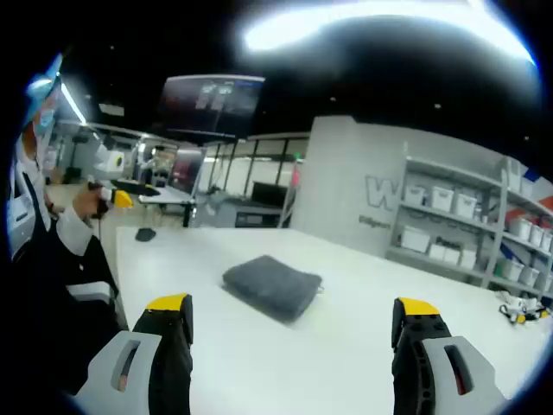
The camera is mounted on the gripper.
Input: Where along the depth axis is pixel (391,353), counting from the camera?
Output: Estimated at 0.236 meters.
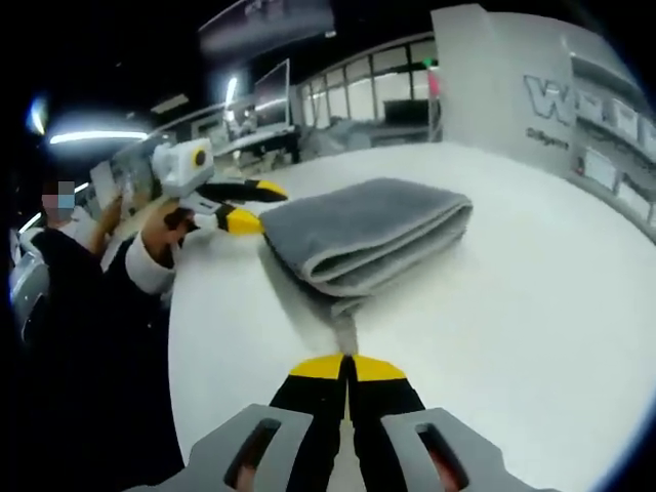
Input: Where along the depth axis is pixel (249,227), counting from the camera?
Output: Estimated at 0.236 meters.
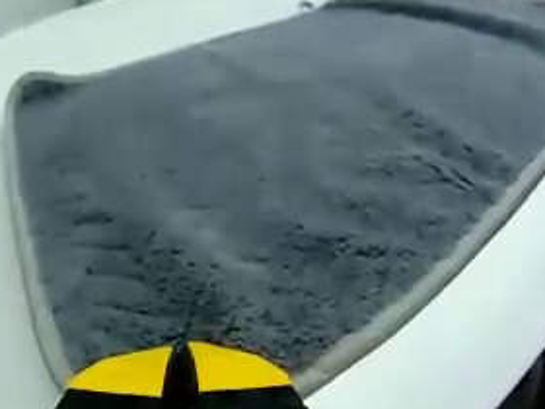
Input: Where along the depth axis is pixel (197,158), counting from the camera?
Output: Estimated at 0.211 meters.
